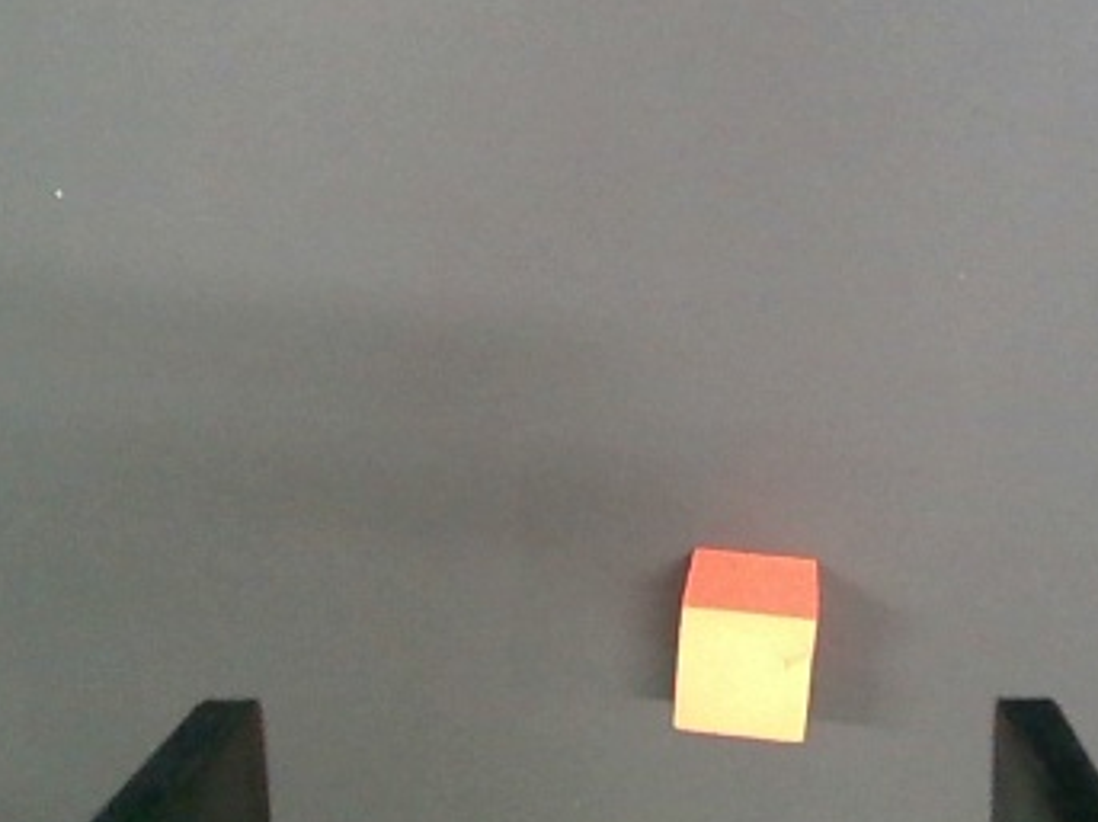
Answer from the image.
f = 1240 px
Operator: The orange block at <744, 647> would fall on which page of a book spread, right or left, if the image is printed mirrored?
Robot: left
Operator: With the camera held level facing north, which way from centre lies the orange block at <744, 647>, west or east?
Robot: east
